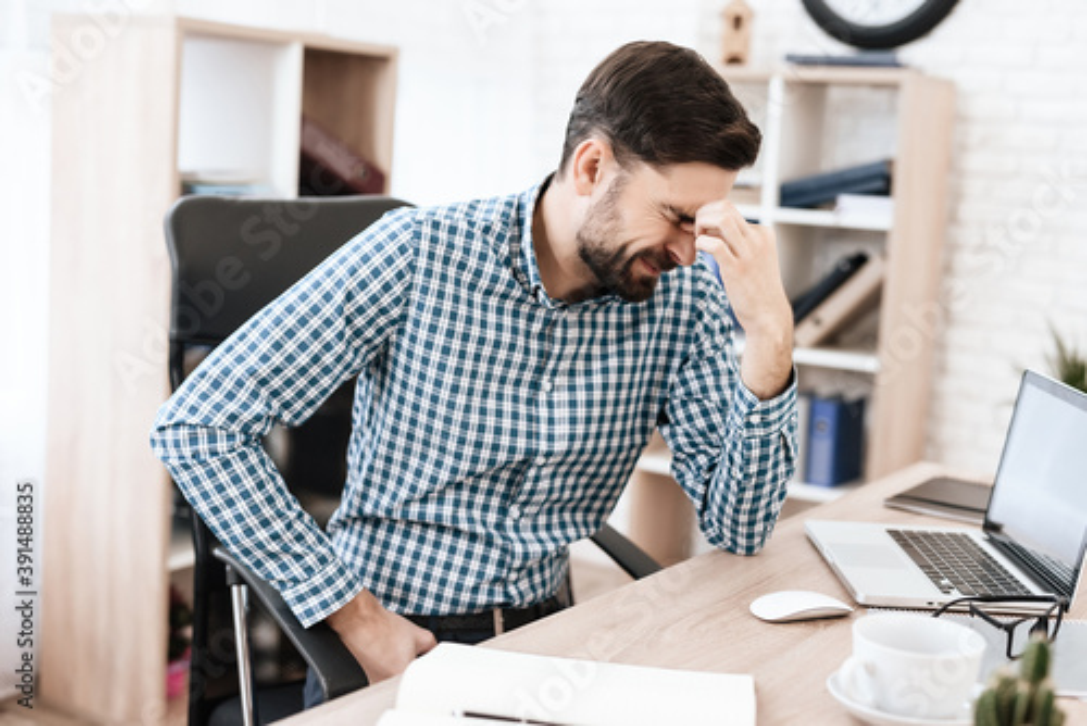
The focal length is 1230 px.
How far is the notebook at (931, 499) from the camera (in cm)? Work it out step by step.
Edges: (887, 498), (984, 516)
Real size ~ 14.7 cm
Size in the image = sqrt((984 - 887)**2 + (516 - 498)**2) = 99 px
Distance = focal length * real size / size in the image = 1230 * 14.7 / 99 = 182.6 cm
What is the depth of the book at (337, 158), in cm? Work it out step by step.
Edges: (299, 174), (384, 174)
Real size ~ 19.3 cm
Size in the image = 384 - 299 = 85 px
Distance = focal length * real size / size in the image = 1230 * 19.3 / 85 = 279.3 cm
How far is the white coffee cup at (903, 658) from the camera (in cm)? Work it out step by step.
Edges: (838, 671), (980, 670)
Real size ~ 11.6 cm
Size in the image = sqrt((980 - 838)**2 + (671 - 670)**2) = 142 px
Distance = focal length * real size / size in the image = 1230 * 11.6 / 142 = 100.5 cm
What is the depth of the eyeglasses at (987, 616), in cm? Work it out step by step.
Edges: (932, 614), (1065, 614)
Real size ~ 14.1 cm
Size in the image = 1065 - 932 = 133 px
Distance = focal length * real size / size in the image = 1230 * 14.1 / 133 = 130.4 cm
